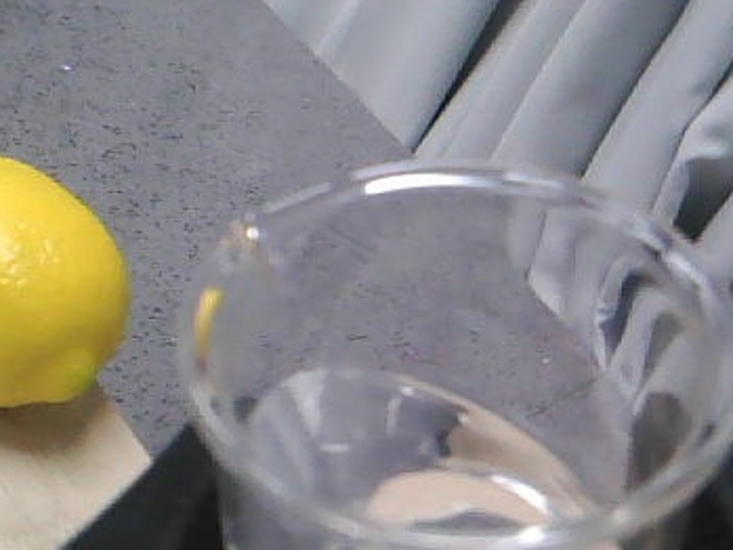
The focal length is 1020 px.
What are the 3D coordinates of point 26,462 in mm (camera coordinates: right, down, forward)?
(-100, 55, 324)

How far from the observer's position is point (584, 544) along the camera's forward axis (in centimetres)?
8.0

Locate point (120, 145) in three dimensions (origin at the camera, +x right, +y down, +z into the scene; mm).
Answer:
(-119, -63, 511)

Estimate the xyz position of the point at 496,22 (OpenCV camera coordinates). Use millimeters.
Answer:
(84, -164, 653)

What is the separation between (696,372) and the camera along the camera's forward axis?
0.093 meters

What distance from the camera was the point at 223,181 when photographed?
1.754ft

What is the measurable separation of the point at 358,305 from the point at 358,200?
1.3cm

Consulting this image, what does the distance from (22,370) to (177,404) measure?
0.330 feet

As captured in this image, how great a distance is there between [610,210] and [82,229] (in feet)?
0.782

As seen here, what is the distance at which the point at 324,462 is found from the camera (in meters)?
0.120

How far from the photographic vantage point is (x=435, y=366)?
0.119 meters

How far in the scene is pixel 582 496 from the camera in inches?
4.91

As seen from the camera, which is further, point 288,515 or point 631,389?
point 631,389

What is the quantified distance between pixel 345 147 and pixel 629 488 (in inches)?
21.49

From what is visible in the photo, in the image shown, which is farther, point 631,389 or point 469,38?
point 469,38

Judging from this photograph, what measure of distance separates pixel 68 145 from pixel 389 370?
0.403m

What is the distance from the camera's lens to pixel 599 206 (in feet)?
0.336

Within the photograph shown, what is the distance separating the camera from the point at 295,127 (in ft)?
2.022

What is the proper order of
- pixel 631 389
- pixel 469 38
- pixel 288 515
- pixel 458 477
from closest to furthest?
1. pixel 288 515
2. pixel 631 389
3. pixel 458 477
4. pixel 469 38

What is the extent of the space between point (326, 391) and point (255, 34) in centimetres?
60.1

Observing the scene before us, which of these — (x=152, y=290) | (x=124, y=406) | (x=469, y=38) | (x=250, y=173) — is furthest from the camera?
(x=469, y=38)

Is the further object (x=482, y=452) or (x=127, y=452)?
(x=127, y=452)

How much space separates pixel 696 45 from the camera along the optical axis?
1.720ft
